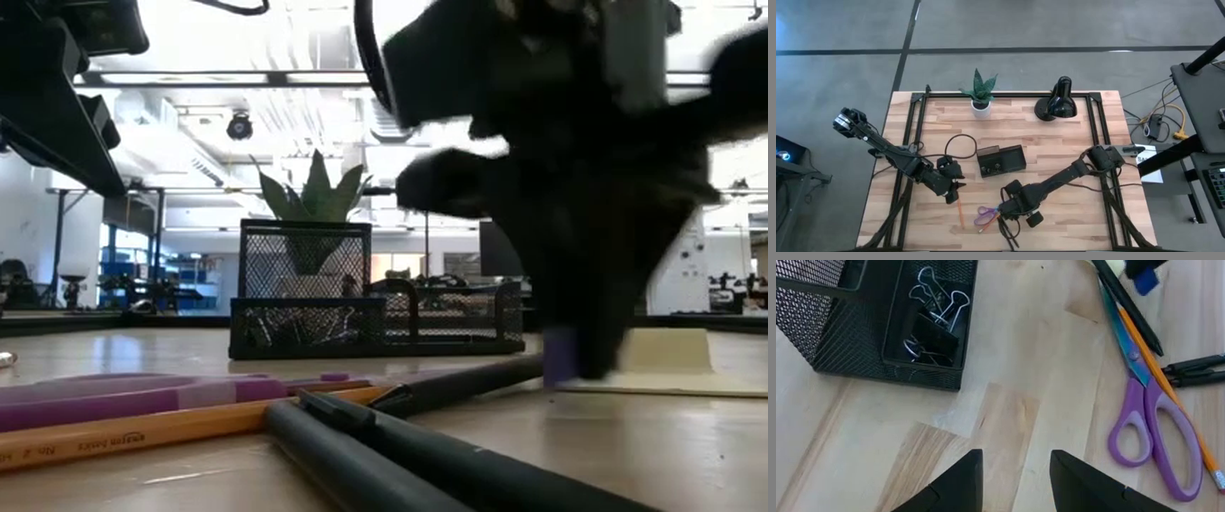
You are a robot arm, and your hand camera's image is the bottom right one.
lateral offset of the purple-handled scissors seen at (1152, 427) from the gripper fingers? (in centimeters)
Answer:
right 12.1
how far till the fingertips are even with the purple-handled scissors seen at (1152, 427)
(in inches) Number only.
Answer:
4.9
